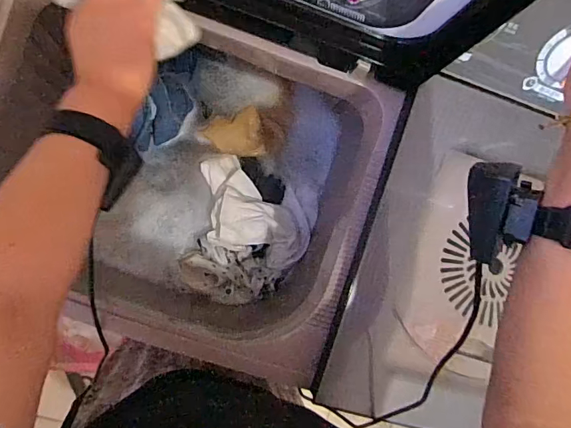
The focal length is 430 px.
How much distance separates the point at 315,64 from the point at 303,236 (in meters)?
0.356

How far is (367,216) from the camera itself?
0.534 metres

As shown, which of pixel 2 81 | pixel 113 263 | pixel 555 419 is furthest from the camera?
pixel 113 263

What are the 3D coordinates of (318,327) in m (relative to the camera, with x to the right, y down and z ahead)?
(0.040, 0.139, 0.534)

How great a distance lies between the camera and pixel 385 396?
53.1cm

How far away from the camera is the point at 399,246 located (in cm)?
58.2

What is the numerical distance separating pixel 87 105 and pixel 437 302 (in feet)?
1.481

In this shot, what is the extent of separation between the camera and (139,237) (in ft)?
2.537

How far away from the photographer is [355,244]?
0.537 metres

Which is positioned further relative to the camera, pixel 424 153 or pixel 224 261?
pixel 224 261

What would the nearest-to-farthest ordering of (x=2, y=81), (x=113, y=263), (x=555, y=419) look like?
(x=555, y=419) < (x=2, y=81) < (x=113, y=263)

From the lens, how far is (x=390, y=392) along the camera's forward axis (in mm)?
529

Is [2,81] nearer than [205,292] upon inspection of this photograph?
Yes

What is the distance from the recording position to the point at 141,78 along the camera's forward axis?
41.4 centimetres

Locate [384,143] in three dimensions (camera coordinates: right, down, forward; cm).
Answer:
(11.9, -8.5, 53.5)

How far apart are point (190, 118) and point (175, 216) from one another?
184mm

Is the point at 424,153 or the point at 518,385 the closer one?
the point at 518,385

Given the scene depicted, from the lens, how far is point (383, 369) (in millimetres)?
561

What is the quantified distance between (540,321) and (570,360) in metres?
0.028

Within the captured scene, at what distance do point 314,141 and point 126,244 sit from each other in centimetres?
39.9

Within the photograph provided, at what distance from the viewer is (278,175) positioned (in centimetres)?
82.2

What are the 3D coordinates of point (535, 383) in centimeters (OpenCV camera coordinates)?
(16.6, 11.3, 30.2)

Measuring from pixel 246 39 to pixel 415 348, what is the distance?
0.426m
